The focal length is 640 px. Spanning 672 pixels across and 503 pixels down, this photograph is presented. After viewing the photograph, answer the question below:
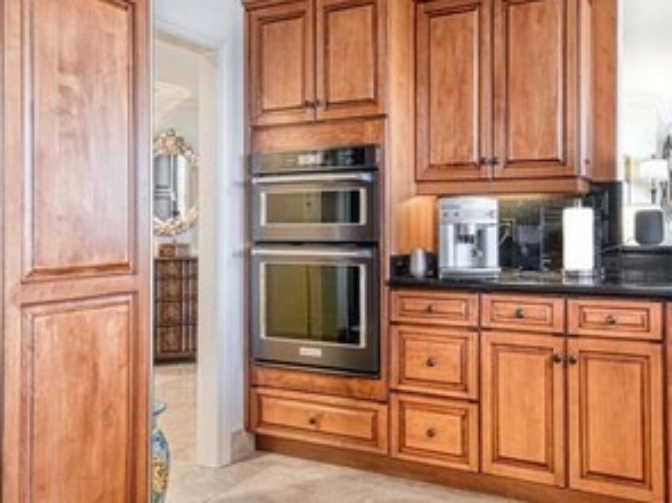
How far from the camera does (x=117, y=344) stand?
197 cm

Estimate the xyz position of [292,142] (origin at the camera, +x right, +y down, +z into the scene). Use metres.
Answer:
(-0.21, -0.57, 3.29)

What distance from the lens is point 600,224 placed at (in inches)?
121

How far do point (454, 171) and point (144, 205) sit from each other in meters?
1.63

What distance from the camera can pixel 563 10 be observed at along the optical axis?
2825 mm

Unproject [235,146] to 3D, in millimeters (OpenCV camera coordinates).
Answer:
(-507, -551, 3357)

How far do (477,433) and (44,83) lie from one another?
217 centimetres

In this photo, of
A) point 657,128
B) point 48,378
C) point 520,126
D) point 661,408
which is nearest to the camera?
point 48,378

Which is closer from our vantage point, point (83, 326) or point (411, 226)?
point (83, 326)

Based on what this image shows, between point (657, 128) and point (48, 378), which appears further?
point (657, 128)

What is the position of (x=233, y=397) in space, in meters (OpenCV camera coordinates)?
(-0.51, 0.75, 3.37)

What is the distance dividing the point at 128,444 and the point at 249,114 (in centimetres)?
191

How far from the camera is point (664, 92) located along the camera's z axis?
6.93 metres

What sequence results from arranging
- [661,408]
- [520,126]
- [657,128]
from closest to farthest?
1. [661,408]
2. [520,126]
3. [657,128]

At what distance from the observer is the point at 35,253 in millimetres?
1743

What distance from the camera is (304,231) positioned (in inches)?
126

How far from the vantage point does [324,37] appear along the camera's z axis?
3.17 metres

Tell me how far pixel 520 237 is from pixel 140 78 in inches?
83.4

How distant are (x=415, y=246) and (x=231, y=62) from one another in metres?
1.36

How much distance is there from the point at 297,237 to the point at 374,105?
76 centimetres

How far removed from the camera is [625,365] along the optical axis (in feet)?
8.10

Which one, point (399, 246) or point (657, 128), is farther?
point (657, 128)

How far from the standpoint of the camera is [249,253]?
11.1 feet
